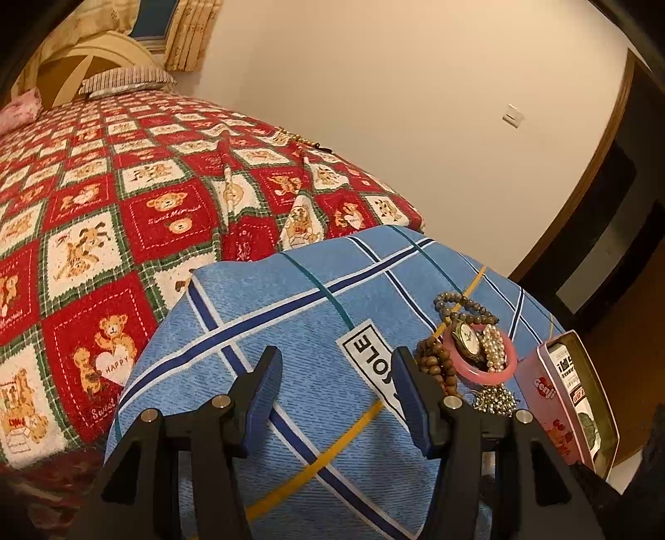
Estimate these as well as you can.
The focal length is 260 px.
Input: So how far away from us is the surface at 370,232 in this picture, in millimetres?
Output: Estimated at 260 millimetres.
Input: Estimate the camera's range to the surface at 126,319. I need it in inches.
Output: That's 4.9 inches.
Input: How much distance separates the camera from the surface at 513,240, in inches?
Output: It's roughly 41.2 inches from the lens.
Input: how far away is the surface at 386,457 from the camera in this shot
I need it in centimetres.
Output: I'd say 11.7 centimetres.
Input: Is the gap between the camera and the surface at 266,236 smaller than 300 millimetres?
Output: Yes.
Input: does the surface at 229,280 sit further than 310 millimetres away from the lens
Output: No.
